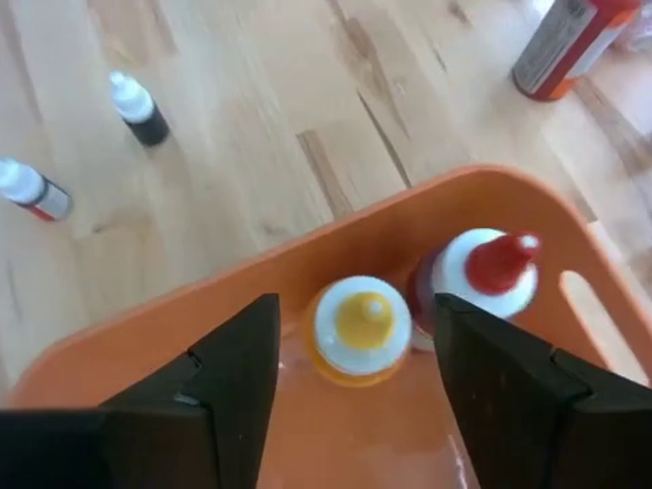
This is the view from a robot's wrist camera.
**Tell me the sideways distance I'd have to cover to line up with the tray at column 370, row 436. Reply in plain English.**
Approximately 1.1 cm to the right.

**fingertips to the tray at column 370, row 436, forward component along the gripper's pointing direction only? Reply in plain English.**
6.2 cm ahead.

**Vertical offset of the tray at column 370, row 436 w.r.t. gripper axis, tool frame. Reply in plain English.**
Just 9.9 cm down.

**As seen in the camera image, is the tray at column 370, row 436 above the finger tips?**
No.

